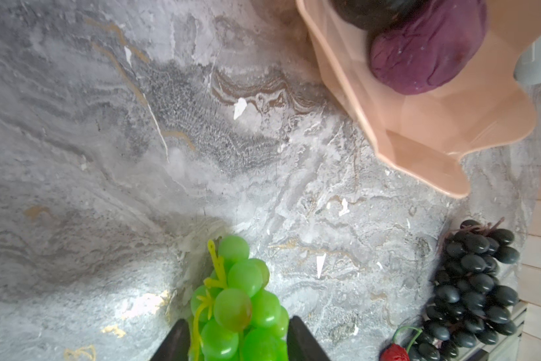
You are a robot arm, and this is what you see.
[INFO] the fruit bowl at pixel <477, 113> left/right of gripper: right
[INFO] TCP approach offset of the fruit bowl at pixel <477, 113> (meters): 0.112
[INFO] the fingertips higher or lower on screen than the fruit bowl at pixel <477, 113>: lower
